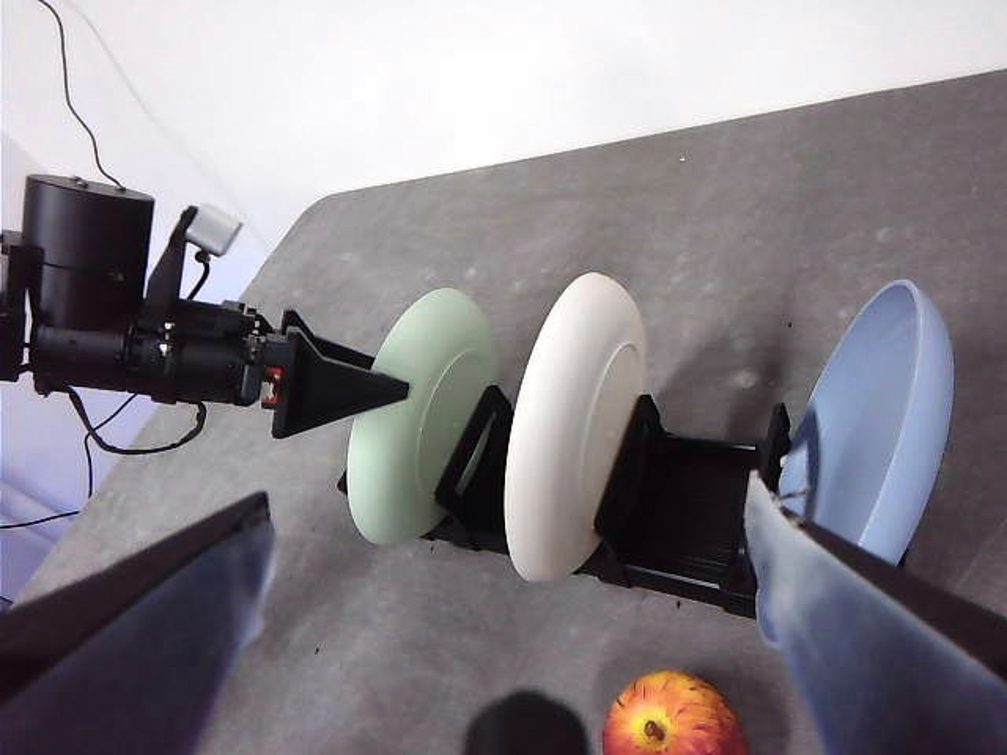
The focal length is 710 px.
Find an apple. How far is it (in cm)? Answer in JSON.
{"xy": [674, 716], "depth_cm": 36.6}
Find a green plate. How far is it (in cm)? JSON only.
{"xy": [417, 419], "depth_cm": 47.1}
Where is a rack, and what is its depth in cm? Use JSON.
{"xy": [677, 504], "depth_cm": 50.8}
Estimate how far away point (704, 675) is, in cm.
43.3
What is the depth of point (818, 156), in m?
0.665
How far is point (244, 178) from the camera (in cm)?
117.5
